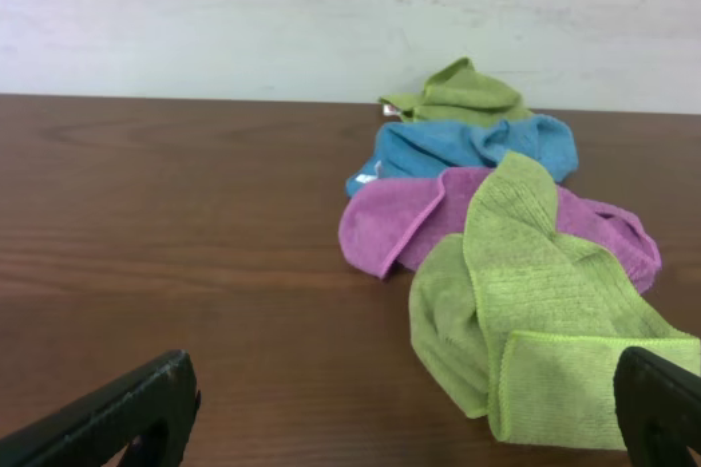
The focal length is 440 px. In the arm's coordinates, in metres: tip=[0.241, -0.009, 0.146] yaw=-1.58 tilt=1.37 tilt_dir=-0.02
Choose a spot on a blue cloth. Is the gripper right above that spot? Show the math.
Blue cloth: at (422, 147)
Where the gripper would land: below the picture
Offset right in the picture ≈ 0.027 m
Offset up in the picture ≈ 0.346 m
Picture right, in the arm's axes = (cos(yaw), sin(yaw)) = (cos(-1.58), sin(-1.58)) = (-0.009, -1.000)
Picture up, in the arm's axes = (-sin(yaw), cos(yaw)) = (1.000, -0.009)
Move = offset right · picture right + offset up · picture up = 0.027 · (-0.009, -1.000) + 0.346 · (1.000, -0.009) = (0.346, -0.030) m
Goal = tip + move = (0.241, -0.009) + (0.346, -0.030) = (0.587, -0.039) m
Distance to move = √(0.346² + (-0.030)²) = 0.347 m
Lined up (within 0.02 m)? 0.347 ≥ 0.02, so no
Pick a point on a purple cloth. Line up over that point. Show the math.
Purple cloth: at (404, 212)
Where the gripper would land: below the picture
Offset right in the picture ≈ 0.008 m
Offset up in the picture ≈ 0.209 m
Picture right, in the arm's axes = (cos(yaw), sin(yaw)) = (cos(-1.58), sin(-1.58)) = (-0.009, -1.000)
Picture up, in the arm's axes = (-sin(yaw), cos(yaw)) = (1.000, -0.009)
Move = offset right · picture right + offset up · picture up = 0.008 · (-0.009, -1.000) + 0.209 · (1.000, -0.009) = (0.209, -0.010) m
Goal = tip + move = (0.241, -0.009) + (0.209, -0.010) = (0.450, -0.019) m
Distance to move = √(0.209² + (-0.010)²) = 0.209 m
Already lined up (within 0.02 m)? 0.209 ≥ 0.02, so no
